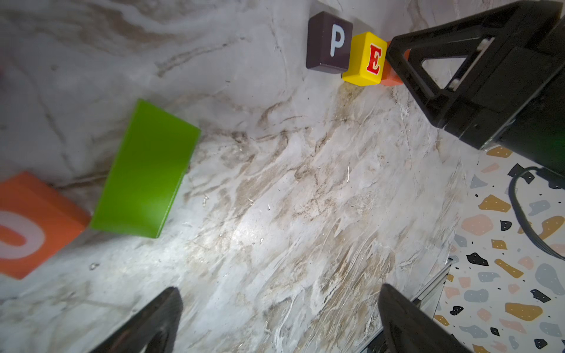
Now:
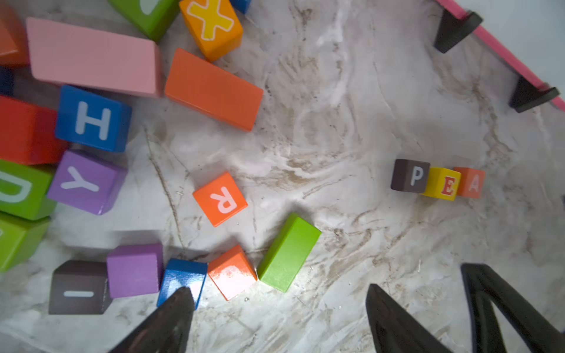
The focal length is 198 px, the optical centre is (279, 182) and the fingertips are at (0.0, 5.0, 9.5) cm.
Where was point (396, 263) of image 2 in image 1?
[323, 174]
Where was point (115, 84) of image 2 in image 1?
out of view
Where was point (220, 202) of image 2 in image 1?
out of view
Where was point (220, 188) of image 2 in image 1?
out of view
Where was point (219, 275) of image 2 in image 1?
out of view
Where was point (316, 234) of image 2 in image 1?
[190, 135]
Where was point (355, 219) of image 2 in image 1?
[261, 117]
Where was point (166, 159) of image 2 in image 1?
out of view
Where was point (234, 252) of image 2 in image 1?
[19, 188]
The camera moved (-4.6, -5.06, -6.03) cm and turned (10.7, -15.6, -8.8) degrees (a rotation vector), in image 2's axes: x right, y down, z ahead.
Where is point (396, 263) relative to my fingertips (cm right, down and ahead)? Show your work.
Match in image 1: (323, 174)
Lens distortion: small, but non-square pixels can throw off triangulation
Estimated depth ~ 22.6 cm
Right of the camera ~ 13.4 cm
Down from the camera ~ 8.6 cm
From the fingertips = (right, down, depth) - fingertips = (13.4, 8.6, 22.6) - (0.0, 5.0, 9.5) = (13.4, 3.6, 13.1) cm
If I closed now, would that point be between the fingertips? no
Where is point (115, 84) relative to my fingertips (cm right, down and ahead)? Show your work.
Match in image 1: out of view, so can't triangulate
Estimated depth ~ 11.9 cm
Right of the camera ~ -9.8 cm
Down from the camera ~ -5.5 cm
From the fingertips = (right, down, depth) - fingertips = (-9.8, -5.5, 11.9) - (0.0, 5.0, 9.5) = (-9.8, -10.5, 2.4) cm
If I closed now, would that point be between the fingertips? no
